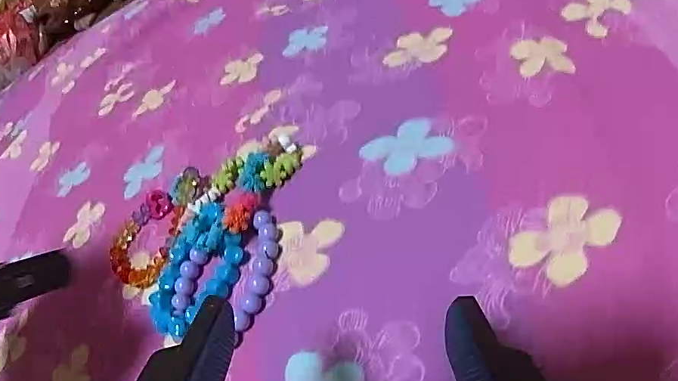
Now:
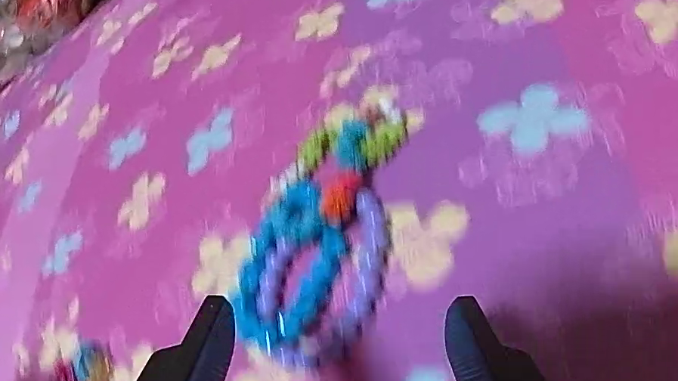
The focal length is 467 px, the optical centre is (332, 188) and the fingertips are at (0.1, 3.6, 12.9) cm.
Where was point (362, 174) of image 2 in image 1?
[261, 196]
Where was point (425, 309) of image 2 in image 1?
[308, 303]
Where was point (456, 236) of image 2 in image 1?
[333, 244]
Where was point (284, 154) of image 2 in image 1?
[202, 182]
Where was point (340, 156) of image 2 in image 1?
[243, 181]
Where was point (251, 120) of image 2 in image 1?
[178, 154]
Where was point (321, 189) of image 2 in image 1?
[225, 209]
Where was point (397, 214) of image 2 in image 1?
[287, 228]
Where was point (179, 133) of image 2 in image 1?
[118, 166]
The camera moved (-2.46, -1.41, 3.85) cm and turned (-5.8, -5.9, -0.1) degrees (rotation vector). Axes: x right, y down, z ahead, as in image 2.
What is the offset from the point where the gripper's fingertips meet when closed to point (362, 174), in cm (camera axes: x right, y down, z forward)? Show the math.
Same point in image 1: (261, 196)
Lens distortion: small
Without the rotation = (261, 196) rotated by (5.8, 5.9, 0.1) degrees = (310, 149)
Parallax in x = 310 - 362 = -52 px
Pixels from centre = 310 - 332 = -22 px
Depth = (focal length * move right - pixels from centre * move ahead) / parallax = (467 * (-2.46) - (-22) * 3.85) / (-52) = (-1148.82 - (-84.7)) / (-52) = -1064.12 / (-52) = 20.5 cm
Right of the camera = (x - centre x) * depth / focal length = (362 - 332) * 20.5 / 467 = 1.3 cm
Down from the camera = (y - centre y) * depth / focal length = (174 - 188) * 20.5 / 467 = -0.6 cm
Offset = (right, down, depth) - fingertips = (1.3, -0.6, 20.5) - (0.1, 3.6, 12.9) = (1.2, -4.2, 7.6) cm
Between the fingers? no
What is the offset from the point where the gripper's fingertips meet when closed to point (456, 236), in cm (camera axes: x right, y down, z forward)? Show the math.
Same point in image 1: (333, 244)
Lens distortion: small
Without the rotation = (333, 244) rotated by (5.8, 5.9, 0.1) degrees = (381, 197)
Parallax in x = 381 - 456 = -75 px
Pixels from centre = 381 - 332 = 49 px
Depth = (focal length * move right - pixels from centre * move ahead) / parallax = (467 * (-2.46) - 49 * 3.85) / (-75) = (-1148.82 - 188.65) / (-75) = -1337.47 / (-75) = 17.8 cm
Right of the camera: about 4.9 cm
Down from the camera: about 1.9 cm
Offset = (right, down, depth) - fingertips = (4.9, 1.9, 17.8) - (0.1, 3.6, 12.9) = (4.8, -1.7, 4.9) cm
Between the fingers? no
